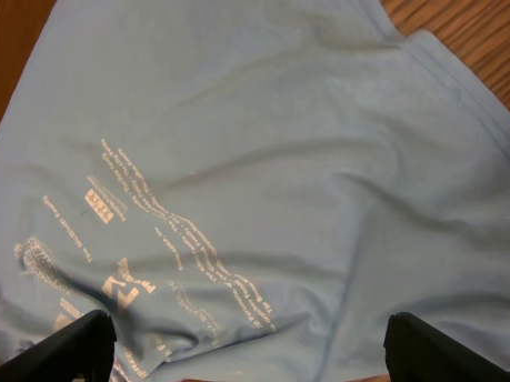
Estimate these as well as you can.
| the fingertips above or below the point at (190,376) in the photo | above |
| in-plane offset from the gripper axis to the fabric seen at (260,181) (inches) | right by 0.3 / down by 1.6 |
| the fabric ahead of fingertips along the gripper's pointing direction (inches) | 8.0 |
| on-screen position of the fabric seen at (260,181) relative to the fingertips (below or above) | above |
